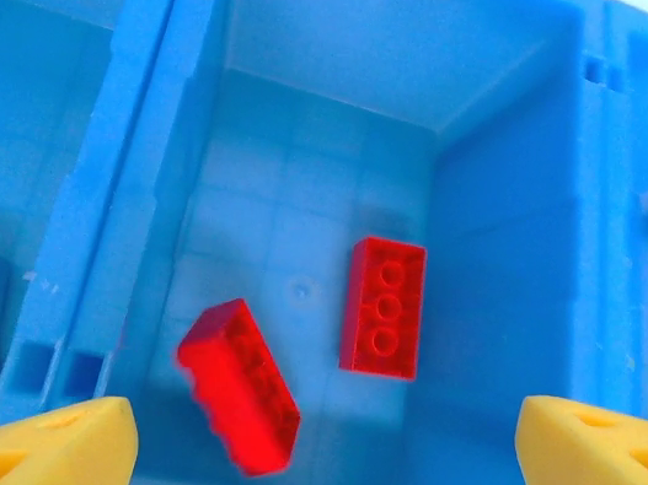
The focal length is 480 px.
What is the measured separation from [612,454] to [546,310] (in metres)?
0.11

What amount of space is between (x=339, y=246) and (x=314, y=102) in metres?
0.08

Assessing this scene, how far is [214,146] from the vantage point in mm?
245

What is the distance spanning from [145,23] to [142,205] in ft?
0.17

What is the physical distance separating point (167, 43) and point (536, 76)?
15.1 centimetres

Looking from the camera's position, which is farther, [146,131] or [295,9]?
[295,9]

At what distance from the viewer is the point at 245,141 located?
0.25 meters

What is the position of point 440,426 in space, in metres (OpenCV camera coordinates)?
(0.051, 0.080, 0.210)

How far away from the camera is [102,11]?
227 mm

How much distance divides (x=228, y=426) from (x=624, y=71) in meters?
0.20

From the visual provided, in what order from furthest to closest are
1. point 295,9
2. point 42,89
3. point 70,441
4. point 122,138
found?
1. point 42,89
2. point 295,9
3. point 122,138
4. point 70,441

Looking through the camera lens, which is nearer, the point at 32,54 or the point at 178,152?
the point at 178,152

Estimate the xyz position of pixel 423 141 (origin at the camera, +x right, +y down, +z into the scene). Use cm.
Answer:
(5.7, -5.8, 27.8)

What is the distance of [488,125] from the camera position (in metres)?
0.23

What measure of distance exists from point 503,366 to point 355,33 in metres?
0.15

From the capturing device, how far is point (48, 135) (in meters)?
0.22

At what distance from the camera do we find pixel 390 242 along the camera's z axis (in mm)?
235

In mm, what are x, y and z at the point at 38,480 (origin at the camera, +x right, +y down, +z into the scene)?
(-38, 32, 63)

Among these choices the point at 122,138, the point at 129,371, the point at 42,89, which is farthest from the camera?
the point at 42,89

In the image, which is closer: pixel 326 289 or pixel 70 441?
pixel 70 441

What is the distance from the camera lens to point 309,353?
0.24 m

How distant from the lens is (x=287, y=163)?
0.25 metres

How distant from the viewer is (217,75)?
21.5 cm
